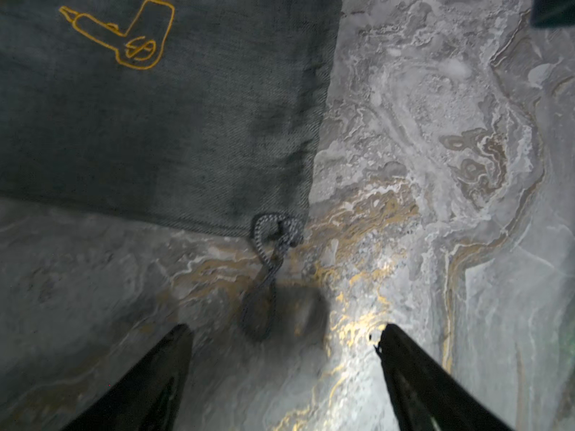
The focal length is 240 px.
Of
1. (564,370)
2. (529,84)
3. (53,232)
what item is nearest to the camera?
(53,232)

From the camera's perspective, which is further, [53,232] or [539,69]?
[539,69]

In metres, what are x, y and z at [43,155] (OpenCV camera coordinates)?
(-0.127, -0.029, 0.125)

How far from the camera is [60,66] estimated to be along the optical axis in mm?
133

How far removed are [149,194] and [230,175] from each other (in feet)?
0.141

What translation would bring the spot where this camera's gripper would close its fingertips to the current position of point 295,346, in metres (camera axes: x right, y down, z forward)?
(0.003, 0.016, 0.028)

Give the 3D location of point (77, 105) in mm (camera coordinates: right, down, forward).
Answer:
(-115, -57, 131)

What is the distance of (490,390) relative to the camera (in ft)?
0.441

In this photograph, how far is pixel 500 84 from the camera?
0.170m

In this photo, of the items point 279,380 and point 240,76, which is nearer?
point 279,380

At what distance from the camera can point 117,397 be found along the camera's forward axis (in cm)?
6.5

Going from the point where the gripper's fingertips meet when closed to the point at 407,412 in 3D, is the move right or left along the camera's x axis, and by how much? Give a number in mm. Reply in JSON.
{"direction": "right", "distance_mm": 39}

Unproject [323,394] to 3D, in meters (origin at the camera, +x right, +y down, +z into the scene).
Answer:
(0.018, 0.083, 0.124)

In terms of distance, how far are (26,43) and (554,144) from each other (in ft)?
1.119

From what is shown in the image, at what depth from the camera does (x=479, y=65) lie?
0.171m

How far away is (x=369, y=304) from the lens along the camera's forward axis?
134mm

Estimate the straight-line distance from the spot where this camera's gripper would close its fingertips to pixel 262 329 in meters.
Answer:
0.031

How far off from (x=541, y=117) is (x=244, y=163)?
214mm

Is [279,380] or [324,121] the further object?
[324,121]

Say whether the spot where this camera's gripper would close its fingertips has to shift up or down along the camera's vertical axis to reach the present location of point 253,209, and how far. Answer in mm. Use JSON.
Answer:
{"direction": "up", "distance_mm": 49}

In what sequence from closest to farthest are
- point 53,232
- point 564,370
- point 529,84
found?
point 53,232
point 564,370
point 529,84

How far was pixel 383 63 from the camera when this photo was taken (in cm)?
16.1

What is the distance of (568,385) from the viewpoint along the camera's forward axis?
0.141 metres

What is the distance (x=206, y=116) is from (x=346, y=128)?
85 millimetres

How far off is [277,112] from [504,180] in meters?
0.154

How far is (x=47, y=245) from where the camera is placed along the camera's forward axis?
4.69 inches

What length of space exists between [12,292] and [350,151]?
0.184m
